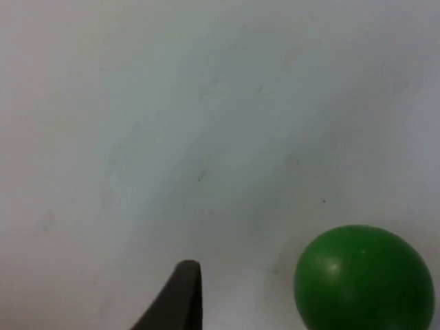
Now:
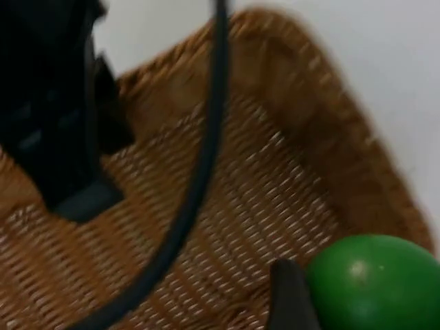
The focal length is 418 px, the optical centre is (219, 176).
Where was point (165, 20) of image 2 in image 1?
out of view
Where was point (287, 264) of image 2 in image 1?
on the gripper
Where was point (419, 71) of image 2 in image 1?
[102, 127]
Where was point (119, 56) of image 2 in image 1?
out of view
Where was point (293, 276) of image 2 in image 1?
on the gripper
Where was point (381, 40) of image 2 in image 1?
[10, 96]
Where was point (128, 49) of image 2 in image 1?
out of view
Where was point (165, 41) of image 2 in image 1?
out of view
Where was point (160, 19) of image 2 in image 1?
out of view
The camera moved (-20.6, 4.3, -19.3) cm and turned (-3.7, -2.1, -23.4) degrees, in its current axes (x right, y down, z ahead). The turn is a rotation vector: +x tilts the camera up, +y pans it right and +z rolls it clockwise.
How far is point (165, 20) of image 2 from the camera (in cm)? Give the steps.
In image 1: out of view, so can't triangulate
Depth ≈ 37.6 cm
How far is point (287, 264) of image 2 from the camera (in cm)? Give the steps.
In image 1: it moves with the camera, so can't triangulate
Depth ≈ 11.3 cm
